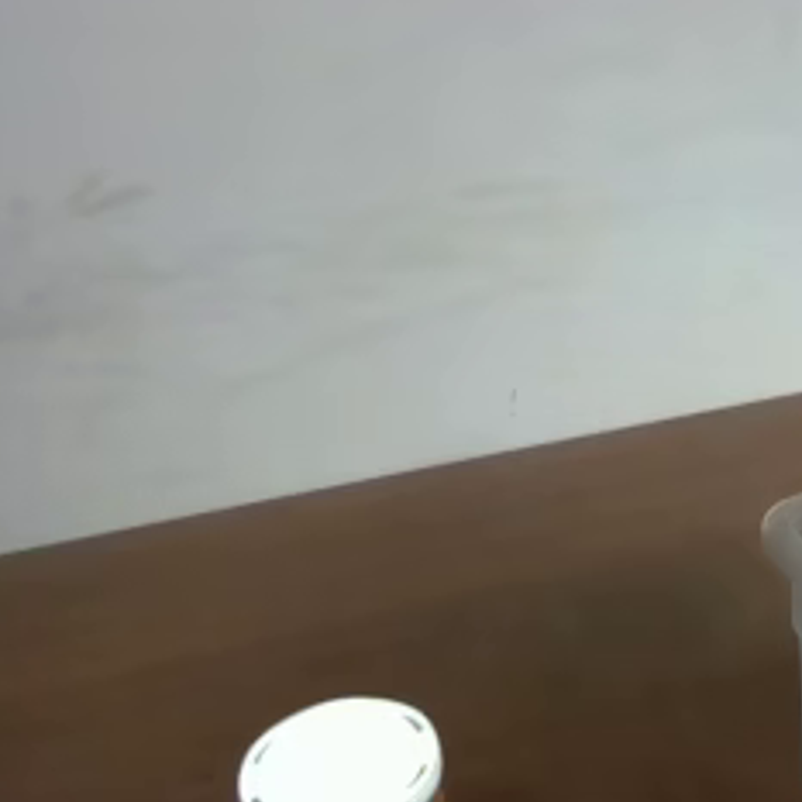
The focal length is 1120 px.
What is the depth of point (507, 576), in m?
0.517
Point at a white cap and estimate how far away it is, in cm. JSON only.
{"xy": [342, 772], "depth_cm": 18.2}
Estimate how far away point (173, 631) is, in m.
0.507
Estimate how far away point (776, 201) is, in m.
0.621
